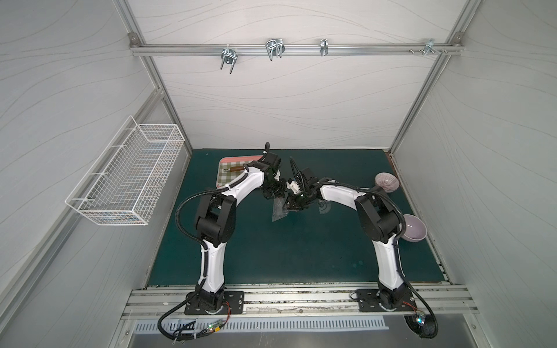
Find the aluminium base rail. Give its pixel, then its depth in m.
(155, 303), 0.759 m
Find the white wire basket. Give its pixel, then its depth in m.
(123, 184), 0.693 m
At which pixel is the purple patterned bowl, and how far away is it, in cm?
(389, 183), 106.5 cm
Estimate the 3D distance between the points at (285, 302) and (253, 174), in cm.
48.5
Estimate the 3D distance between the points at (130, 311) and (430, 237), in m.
1.229
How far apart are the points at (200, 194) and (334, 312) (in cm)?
62.1
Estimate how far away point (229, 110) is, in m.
1.057
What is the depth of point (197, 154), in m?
1.221
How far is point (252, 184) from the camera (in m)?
0.656
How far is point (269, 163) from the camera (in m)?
0.793
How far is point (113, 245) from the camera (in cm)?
69.3
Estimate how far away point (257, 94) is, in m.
0.996
